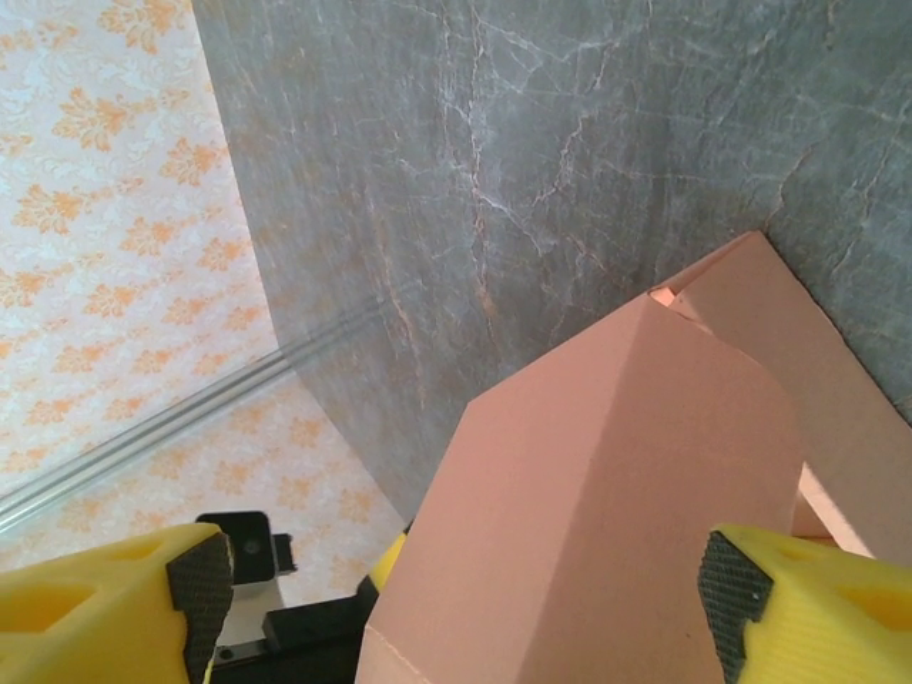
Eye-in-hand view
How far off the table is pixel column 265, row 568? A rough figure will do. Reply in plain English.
Its height is 16 centimeters.
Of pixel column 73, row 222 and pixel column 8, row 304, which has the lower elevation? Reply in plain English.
Pixel column 73, row 222 is lower.
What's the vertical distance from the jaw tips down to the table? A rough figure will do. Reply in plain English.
I'd estimate 12 centimeters.
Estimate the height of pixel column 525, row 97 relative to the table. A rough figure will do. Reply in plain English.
It's 0 centimeters up.
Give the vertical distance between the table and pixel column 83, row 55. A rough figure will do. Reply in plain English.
Its height is 8 centimeters.
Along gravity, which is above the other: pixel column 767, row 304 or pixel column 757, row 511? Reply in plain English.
It's pixel column 757, row 511.
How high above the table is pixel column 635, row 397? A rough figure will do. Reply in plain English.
It's 6 centimeters up.
